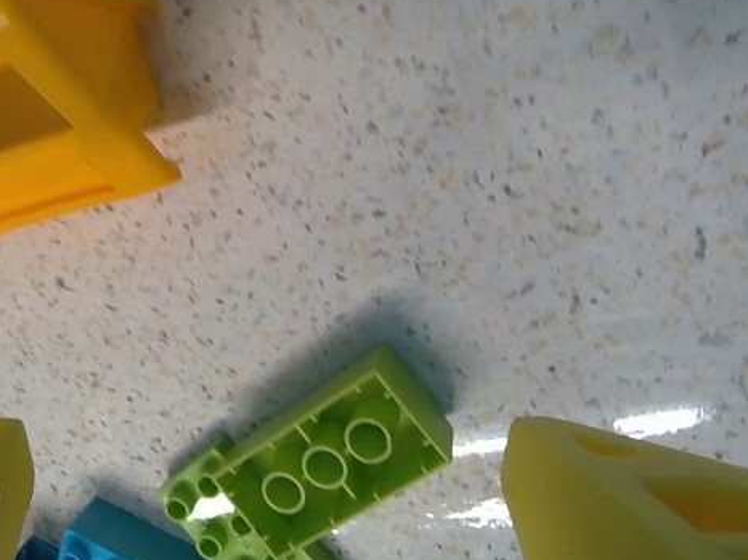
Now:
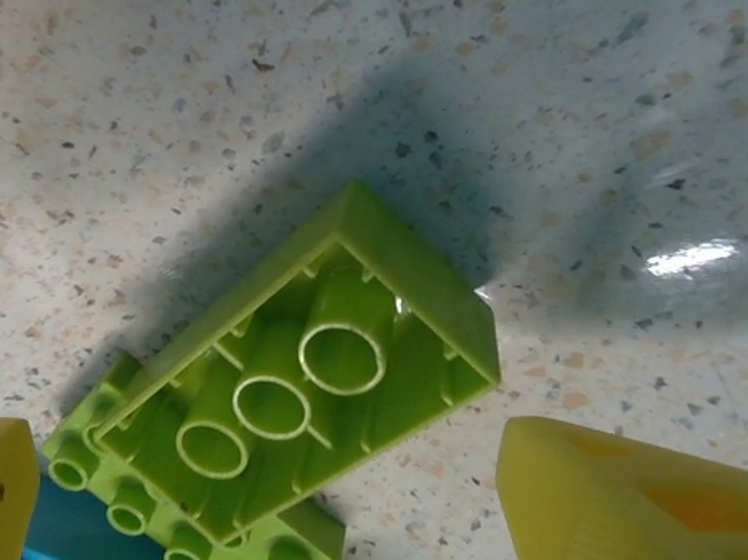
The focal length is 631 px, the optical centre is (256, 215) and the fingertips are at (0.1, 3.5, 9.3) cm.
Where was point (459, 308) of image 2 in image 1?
[435, 422]
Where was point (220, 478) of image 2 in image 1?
[286, 513]
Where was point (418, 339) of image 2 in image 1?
[410, 436]
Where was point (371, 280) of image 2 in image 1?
[389, 397]
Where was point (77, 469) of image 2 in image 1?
[184, 506]
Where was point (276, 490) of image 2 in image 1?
[318, 524]
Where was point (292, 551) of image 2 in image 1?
out of view
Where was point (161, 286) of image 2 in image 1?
[257, 391]
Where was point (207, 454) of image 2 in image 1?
[279, 497]
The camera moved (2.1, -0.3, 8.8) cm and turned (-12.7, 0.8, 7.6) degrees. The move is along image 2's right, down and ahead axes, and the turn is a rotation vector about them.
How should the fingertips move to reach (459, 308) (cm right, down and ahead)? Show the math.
Same point in image 1: (435, 422)
Lens distortion: small
With the camera's turn undone = (435, 422) rotated by (12.7, -0.8, -7.6) degrees = (434, 252)
Parallax in y = 252 - 308 = -56 px
Pixels from centre = 252 - 215 = 37 px
Depth = (focal length * move down - pixels from centre * move ahead) / parallax = (631 * (-0.3) - 37 * 8.8) / (-56) = (-189.3 - 325.6) / (-56) = -514.9 / (-56) = 9.2 cm
Right of the camera = (x - centre x) * depth / focal length = (459 - 256) * 9.2 / 631 = 3.0 cm
Down from the camera = (y - centre y) * depth / focal length = (308 - 215) * 9.2 / 631 = 1.4 cm
Offset = (right, down, depth) - fingertips = (3.0, 1.4, 9.2) - (0.1, 3.5, 9.3) = (2.9, -2.1, -0.1) cm
If I closed now, would that point be between the fingertips? no
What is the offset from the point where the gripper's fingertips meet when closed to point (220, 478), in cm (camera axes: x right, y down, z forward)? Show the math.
Same point in image 1: (286, 513)
Lens distortion: small
With the camera's turn undone = (286, 513) rotated by (12.7, -0.8, -7.6) degrees = (303, 351)
Parallax in y = 351 - 478 = -127 px
Pixels from centre = 351 - 215 = 136 px
Depth = (focal length * move down - pixels from centre * move ahead) / parallax = (631 * (-0.3) - 136 * 8.8) / (-127) = (-189.3 - 1196.8) / (-127) = -1386.1 / (-127) = 10.9 cm
Right of the camera = (x - centre x) * depth / focal length = (220 - 256) * 10.9 / 631 = -0.6 cm
Down from the camera = (y - centre y) * depth / focal length = (478 - 215) * 10.9 / 631 = 4.5 cm
Offset = (right, down, depth) - fingertips = (-0.6, 4.5, 10.9) - (0.1, 3.5, 9.3) = (-0.7, 1.0, 1.6) cm
If I closed now, would that point be between the fingertips? maybe
